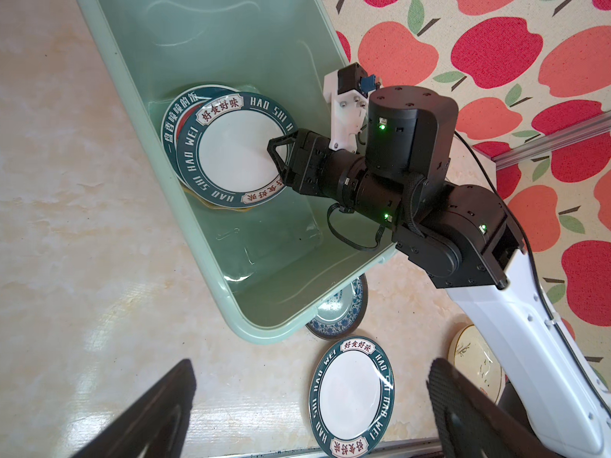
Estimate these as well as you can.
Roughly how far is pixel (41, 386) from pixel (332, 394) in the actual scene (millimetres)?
Roughly 388 mm.
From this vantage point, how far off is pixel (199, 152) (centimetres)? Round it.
Roughly 38 cm.
